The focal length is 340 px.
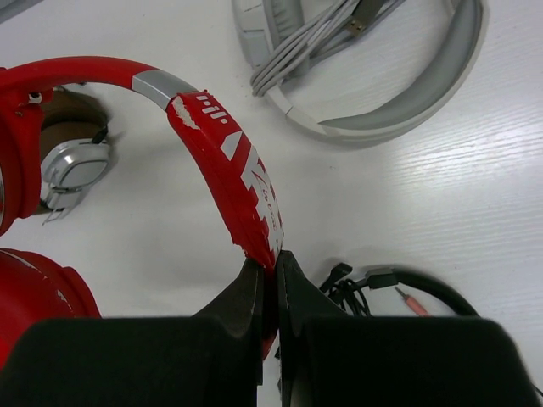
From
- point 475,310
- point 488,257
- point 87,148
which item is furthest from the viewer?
point 87,148

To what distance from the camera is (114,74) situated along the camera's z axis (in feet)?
0.36

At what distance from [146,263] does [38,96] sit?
29.9cm

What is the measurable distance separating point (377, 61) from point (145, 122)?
0.26 m

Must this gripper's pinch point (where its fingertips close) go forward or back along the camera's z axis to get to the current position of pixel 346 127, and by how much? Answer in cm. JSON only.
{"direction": "forward", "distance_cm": 10.3}

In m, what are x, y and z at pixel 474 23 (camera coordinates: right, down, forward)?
(0.141, -0.132, 0.236)

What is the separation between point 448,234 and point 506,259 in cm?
5.2

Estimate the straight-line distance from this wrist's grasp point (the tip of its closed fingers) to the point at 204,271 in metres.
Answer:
0.25

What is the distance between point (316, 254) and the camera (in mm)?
338

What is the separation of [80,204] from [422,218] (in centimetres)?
40.0

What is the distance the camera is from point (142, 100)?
14.86 inches

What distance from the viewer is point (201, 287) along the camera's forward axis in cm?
38.1

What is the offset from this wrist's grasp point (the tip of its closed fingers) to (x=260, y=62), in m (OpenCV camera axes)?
(-0.010, -0.135, 0.112)

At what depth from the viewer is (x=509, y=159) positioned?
0.28 meters

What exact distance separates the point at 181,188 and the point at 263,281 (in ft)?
0.96

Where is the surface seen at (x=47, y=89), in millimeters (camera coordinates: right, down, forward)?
(-87, -45, 124)

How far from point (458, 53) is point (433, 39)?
0.191ft

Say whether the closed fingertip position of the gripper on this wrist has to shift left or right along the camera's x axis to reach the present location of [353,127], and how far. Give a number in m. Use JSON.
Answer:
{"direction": "right", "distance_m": 0.060}

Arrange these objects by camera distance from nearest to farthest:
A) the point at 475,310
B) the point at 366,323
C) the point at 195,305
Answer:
the point at 366,323
the point at 475,310
the point at 195,305

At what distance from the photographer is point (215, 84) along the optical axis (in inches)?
13.79

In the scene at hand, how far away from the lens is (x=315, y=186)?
0.33 metres

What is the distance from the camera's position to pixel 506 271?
11.42 inches

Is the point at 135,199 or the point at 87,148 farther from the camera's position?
the point at 135,199

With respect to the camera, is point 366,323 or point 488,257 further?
point 488,257

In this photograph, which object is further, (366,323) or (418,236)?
(418,236)

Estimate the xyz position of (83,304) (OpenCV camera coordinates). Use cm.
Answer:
(-10.3, 5.2, 17.6)

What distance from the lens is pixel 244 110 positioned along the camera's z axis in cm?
34.4
